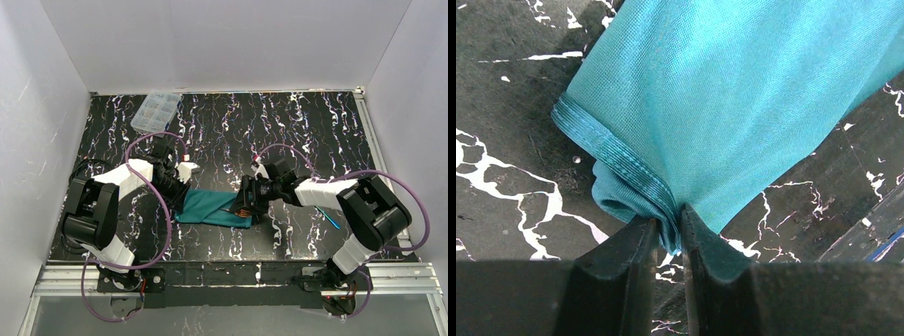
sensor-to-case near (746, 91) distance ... 122mm
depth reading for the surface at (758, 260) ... 212mm
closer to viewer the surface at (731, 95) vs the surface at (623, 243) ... the surface at (623, 243)
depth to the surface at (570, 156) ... 121mm
